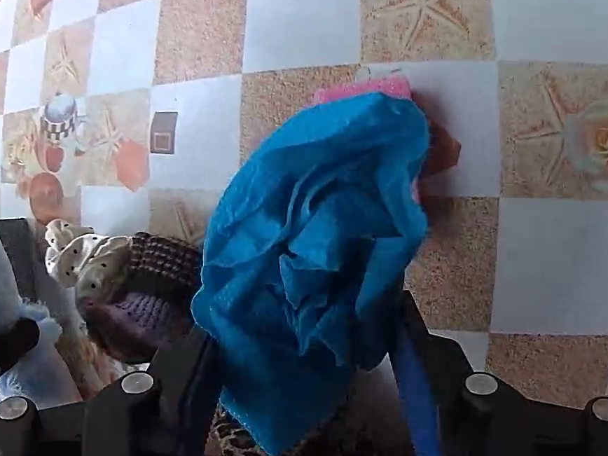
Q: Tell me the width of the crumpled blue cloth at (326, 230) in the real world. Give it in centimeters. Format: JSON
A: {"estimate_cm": 4.9}
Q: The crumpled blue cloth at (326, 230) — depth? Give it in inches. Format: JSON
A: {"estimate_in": 3.7}
